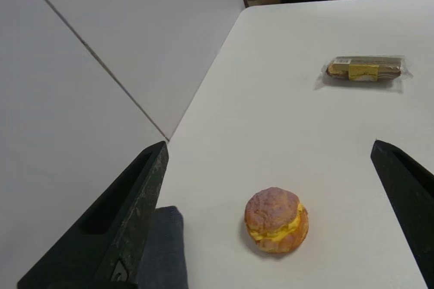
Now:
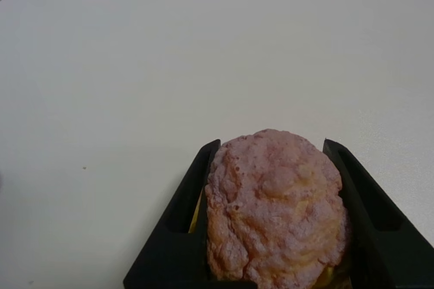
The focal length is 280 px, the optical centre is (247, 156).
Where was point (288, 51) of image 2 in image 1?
[276, 151]
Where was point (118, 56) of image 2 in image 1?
[210, 169]
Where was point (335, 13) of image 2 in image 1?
[295, 127]
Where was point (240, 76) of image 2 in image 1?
[258, 167]
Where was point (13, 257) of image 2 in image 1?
[193, 247]
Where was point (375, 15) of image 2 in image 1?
[314, 123]
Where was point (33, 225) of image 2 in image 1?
[196, 236]
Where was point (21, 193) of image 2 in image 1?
[189, 226]
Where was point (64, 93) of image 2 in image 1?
[194, 188]
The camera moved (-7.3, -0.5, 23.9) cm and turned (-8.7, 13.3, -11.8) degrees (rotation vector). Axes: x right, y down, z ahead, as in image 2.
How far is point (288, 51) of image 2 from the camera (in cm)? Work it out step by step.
Same point in image 1: (276, 151)
Lens distortion: small
Corrected for the turn = (276, 151) rotated by (8.7, -13.3, 11.8) degrees = (216, 107)
Disparity in x = 216 - 288 = -72 px
Pixels from centre = 216 - 247 = -31 px
Depth = (focal length * move right - pixels from centre * move ahead) / disparity = (280 * (-7.3) - (-31) * 23.9) / (-72) = (-2044 - (-740.9)) / (-72) = -1303.1 / (-72) = 18.1 cm
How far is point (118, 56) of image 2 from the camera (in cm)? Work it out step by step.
Same point in image 1: (210, 169)
Lens distortion: small
Corrected for the turn = (210, 169) rotated by (8.7, -13.3, 11.8) degrees = (143, 111)
Disparity in y = 111 - 56 = 55 px
Pixels from centre = 111 - 156 = -45 px
Depth = (focal length * move down - pixels from centre * move ahead) / disparity = (280 * (-0.5) - (-45) * 23.9) / 55 = (-140 - (-1075.5)) / 55 = 935.5 / 55 = 17.0 cm
